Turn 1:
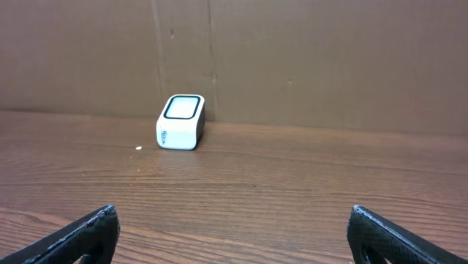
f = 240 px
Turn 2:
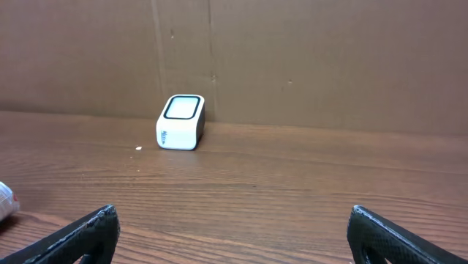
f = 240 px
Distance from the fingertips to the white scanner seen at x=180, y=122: 430 mm.
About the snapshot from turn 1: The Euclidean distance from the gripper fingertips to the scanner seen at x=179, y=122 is 430 mm.
